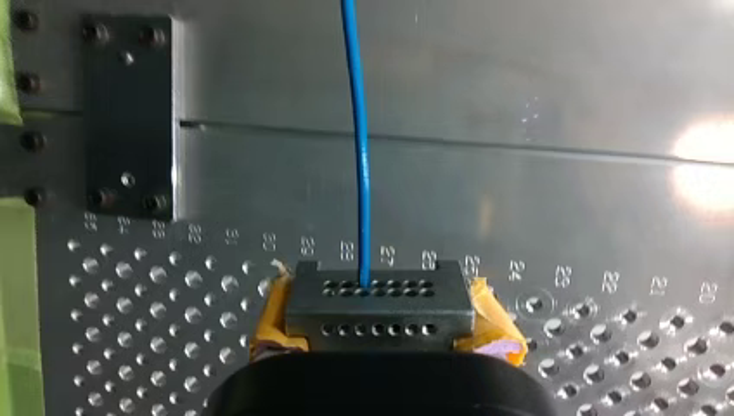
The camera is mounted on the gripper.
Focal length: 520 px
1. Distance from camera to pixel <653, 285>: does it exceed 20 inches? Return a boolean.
false
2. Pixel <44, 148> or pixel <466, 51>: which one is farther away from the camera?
pixel <44, 148>
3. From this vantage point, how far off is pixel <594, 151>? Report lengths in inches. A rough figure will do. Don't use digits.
nine inches
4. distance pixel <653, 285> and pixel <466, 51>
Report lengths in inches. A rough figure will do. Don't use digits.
five inches
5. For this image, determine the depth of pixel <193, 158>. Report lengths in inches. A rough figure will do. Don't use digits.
ten inches
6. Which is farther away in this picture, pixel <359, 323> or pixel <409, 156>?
pixel <409, 156>
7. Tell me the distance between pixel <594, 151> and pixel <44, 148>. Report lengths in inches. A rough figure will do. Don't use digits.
eleven inches
